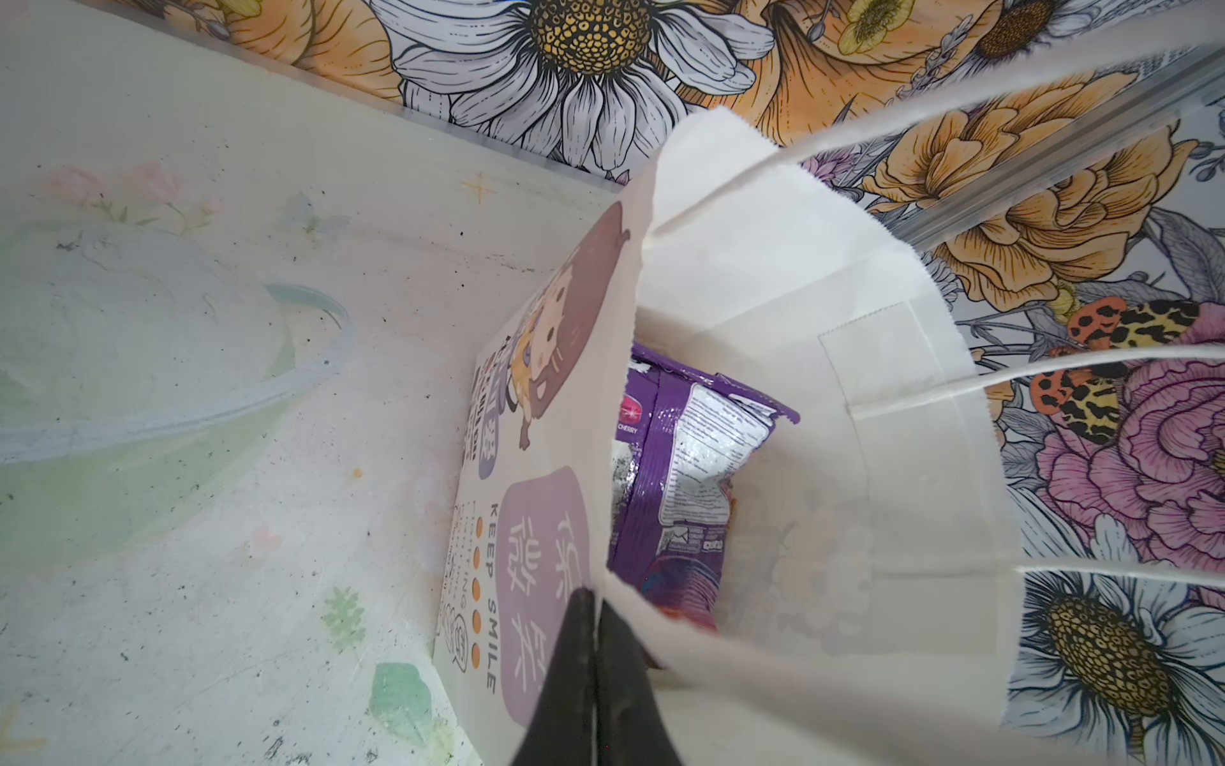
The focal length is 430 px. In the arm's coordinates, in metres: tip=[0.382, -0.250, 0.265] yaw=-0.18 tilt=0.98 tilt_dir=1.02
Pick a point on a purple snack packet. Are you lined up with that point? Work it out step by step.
Purple snack packet: pixel (690, 465)
Spot straight below the gripper: (530, 608)
Error right in the picture: about 0.083 m
Error up in the picture: about 0.051 m
Picture right, in the arm's axes = (cos(yaw), sin(yaw)) = (cos(-0.18), sin(-0.18)) = (0.984, -0.179)
Picture up, in the arm's axes = (-sin(yaw), cos(yaw)) = (0.179, 0.984)
Move = error right * picture right + error up * picture up = 0.083 * (0.984, -0.179) + 0.051 * (0.179, 0.984) = (0.091, 0.035) m
New position = tip + move = (0.382, -0.250) + (0.091, 0.035) = (0.473, -0.215) m
Distance to move = sqrt(0.091^2 + 0.035^2) = 0.097 m
Lined up (within 0.02 m)? 0.097 >= 0.02, so no
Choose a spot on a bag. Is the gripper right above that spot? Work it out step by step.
Bag: pixel (862, 465)
Spot straight below the gripper: (530, 608)
Error right in the picture: about 0.171 m
Error up in the picture: about 0.054 m
Picture right, in the arm's axes = (cos(yaw), sin(yaw)) = (cos(-0.18), sin(-0.18)) = (0.984, -0.179)
Picture up, in the arm's axes = (-sin(yaw), cos(yaw)) = (0.179, 0.984)
Move = error right * picture right + error up * picture up = 0.171 * (0.984, -0.179) + 0.054 * (0.179, 0.984) = (0.178, 0.023) m
New position = tip + move = (0.382, -0.250) + (0.178, 0.023) = (0.560, -0.227) m
Distance to move = sqrt(0.178^2 + 0.023^2) = 0.179 m
Lined up (within 0.02 m)? 0.179 >= 0.02, so no
